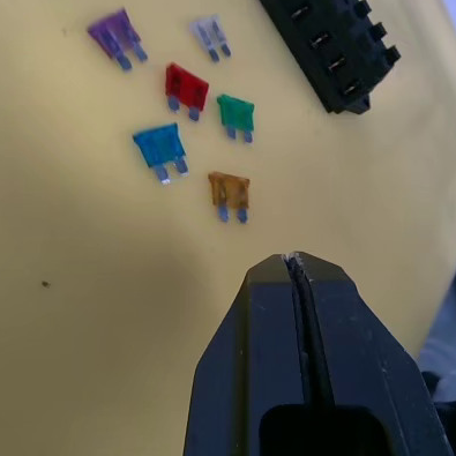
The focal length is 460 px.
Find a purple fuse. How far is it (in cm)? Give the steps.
Pixel: (114, 36)
Edges: (104, 18), (131, 68)
Apparent size = √((131 - 104)² + (68 - 18)²) = 57 px
True size ≈ 2.0 cm
Distance = focal length × true size / apparent size = 460 × 2.0 / 57 = 16.1 cm
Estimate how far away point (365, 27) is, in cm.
25.3
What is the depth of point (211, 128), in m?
0.189
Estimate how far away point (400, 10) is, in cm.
39.3
